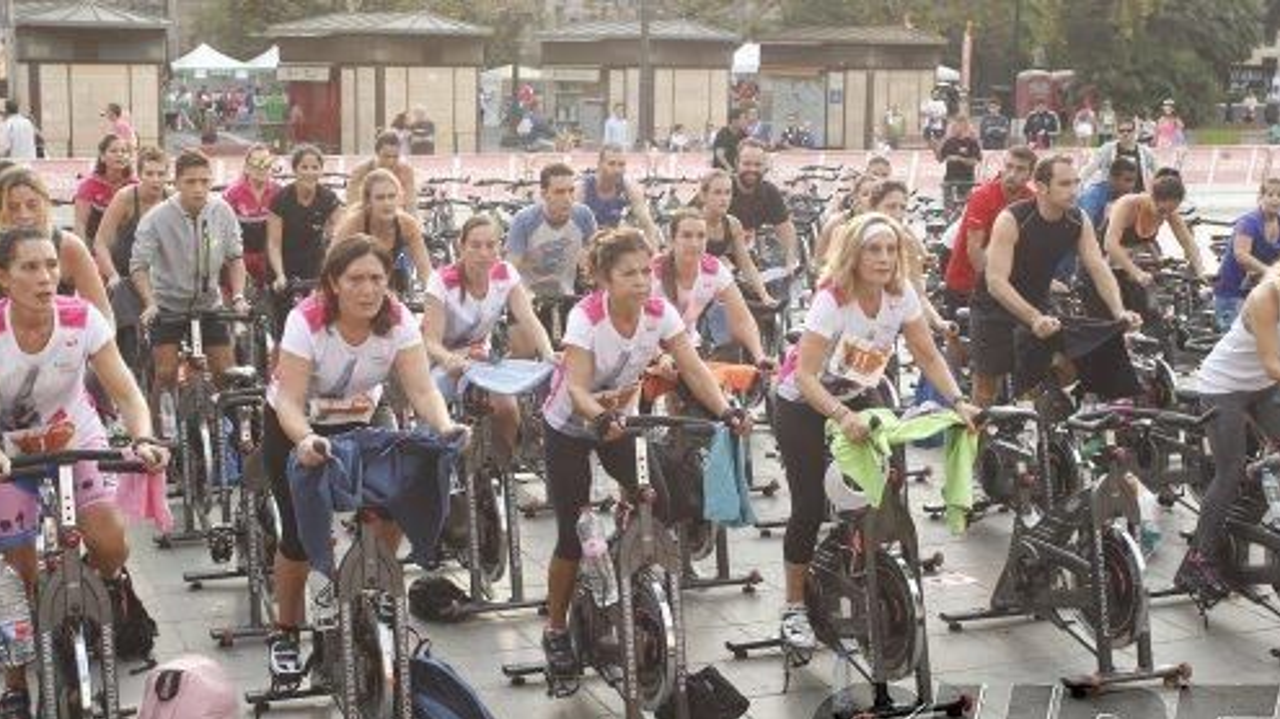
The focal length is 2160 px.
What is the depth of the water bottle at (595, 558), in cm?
782.8
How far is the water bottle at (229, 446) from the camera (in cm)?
1026.6
